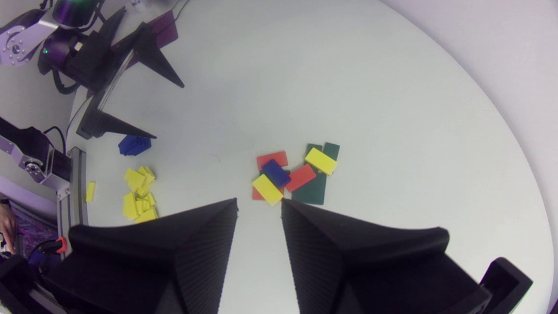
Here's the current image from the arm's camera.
the surface at x=357, y=5 range from camera = 47.1 cm
the surface at x=332, y=231 range from camera = 6.9 cm
the surface at x=252, y=202 depth from viewpoint = 30.0 cm
sensor-to-surface at x=348, y=71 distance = 37.4 cm
the surface at x=266, y=136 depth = 33.9 cm
sensor-to-surface at x=321, y=89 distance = 36.3 cm
the surface at x=332, y=155 z distance from camera = 30.8 cm
line length the surface at x=252, y=202 to the surface at x=321, y=89 = 21.6 cm
